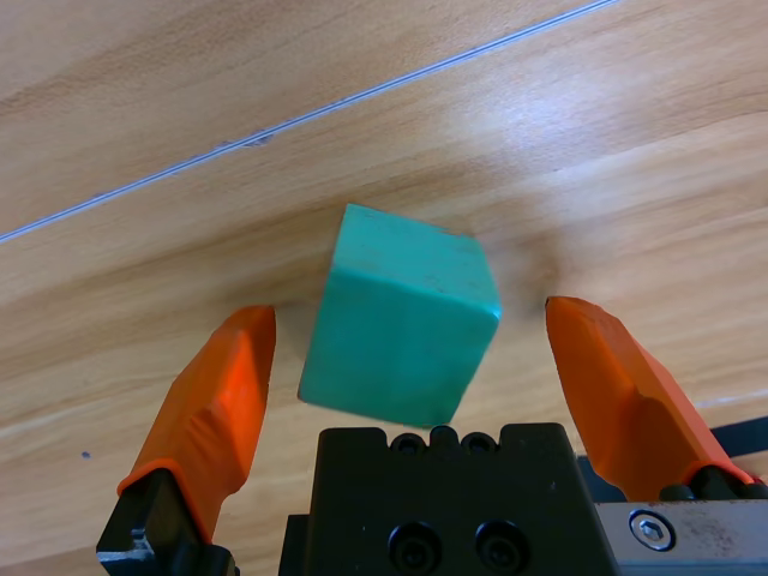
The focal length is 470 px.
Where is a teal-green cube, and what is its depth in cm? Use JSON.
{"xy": [402, 315], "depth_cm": 10.5}
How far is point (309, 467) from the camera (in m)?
0.19
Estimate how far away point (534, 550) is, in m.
0.06
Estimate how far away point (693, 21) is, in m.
0.11
